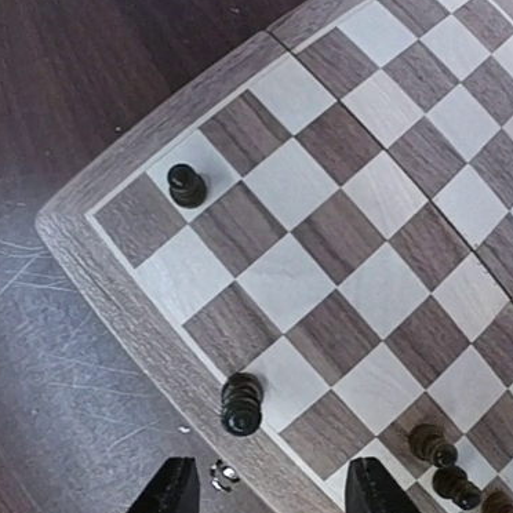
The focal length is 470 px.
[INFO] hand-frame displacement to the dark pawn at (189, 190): Left: 31 mm, up: 30 mm, forward: 108 mm.
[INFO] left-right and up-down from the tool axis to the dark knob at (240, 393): Left: 11 mm, down: 29 mm.
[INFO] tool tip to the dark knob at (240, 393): 68 mm.
